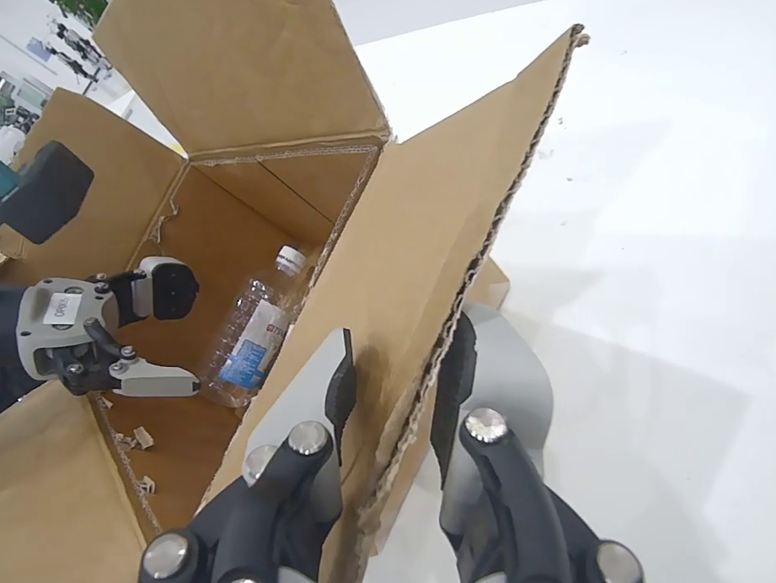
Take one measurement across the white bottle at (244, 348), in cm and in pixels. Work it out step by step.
Actual size ≈ 17.9 cm
Edge pixels: (218, 402), (294, 248)
Size in pixels = √((294 − 218)² + (402 − 248)²) = 172 px
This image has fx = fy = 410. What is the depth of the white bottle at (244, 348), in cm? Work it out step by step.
Distance = focal length × actual size ÷ size in pixels = 410 × 17.9 ÷ 172 = 42.7 cm
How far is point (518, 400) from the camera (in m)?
0.09
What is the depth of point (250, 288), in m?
0.44
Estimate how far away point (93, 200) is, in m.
0.33
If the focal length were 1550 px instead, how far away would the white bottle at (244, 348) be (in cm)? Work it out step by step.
Distance = focal length × actual size ÷ size in pixels = 1550 × 17.9 ÷ 172 = 161.3 cm
